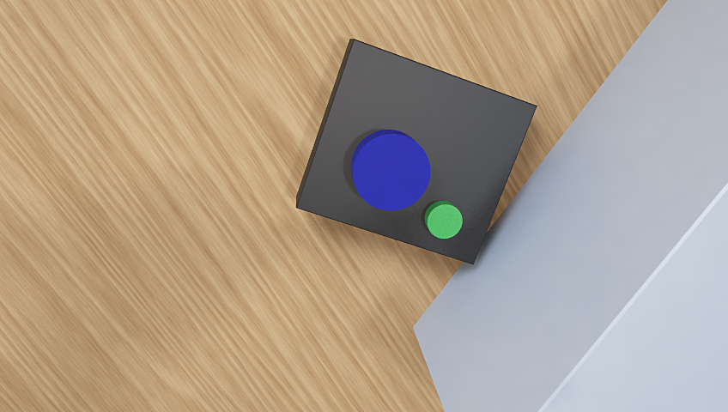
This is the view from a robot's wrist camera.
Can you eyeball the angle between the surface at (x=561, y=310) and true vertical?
0°
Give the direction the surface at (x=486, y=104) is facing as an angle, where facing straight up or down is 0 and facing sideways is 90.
0°
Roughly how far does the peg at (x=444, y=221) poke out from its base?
0.7 centimetres
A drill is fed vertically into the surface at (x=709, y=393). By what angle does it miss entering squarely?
0°
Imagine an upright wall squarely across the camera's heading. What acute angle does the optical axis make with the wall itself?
14°
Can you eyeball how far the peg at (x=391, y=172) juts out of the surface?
1.4 centimetres
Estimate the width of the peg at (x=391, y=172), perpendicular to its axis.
3.2 centimetres
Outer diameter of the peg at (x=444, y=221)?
1.5 centimetres
